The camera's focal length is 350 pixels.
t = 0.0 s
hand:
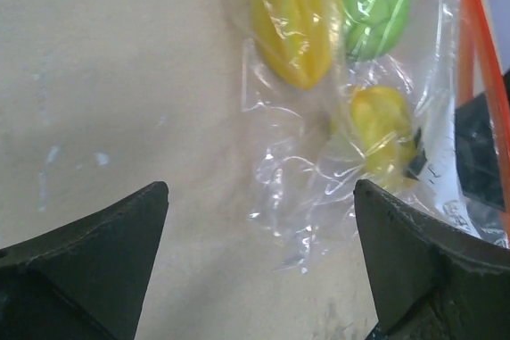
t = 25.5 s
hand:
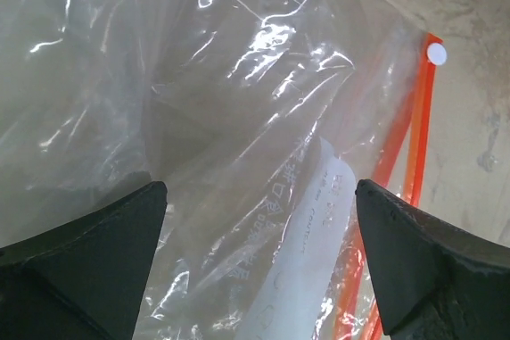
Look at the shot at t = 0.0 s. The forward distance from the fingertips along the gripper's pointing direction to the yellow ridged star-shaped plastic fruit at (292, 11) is 0.118 m.
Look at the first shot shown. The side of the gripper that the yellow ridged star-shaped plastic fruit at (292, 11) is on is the right.
